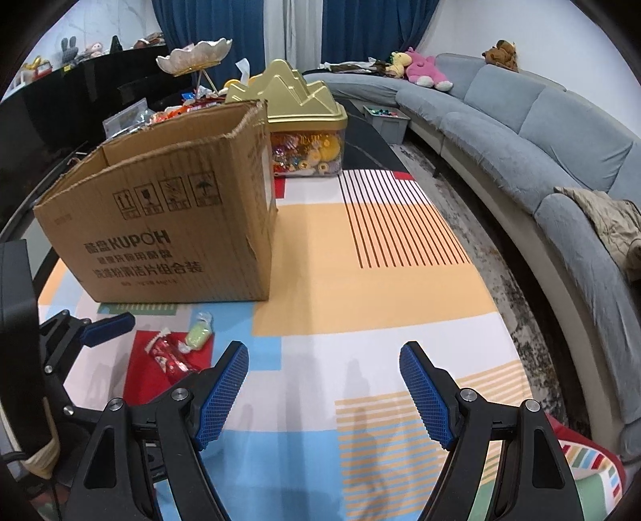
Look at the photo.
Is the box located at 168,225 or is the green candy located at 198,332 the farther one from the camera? The green candy.
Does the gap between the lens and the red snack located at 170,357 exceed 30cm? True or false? False.
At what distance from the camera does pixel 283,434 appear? 15.0cm.
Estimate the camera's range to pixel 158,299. 20.5cm.
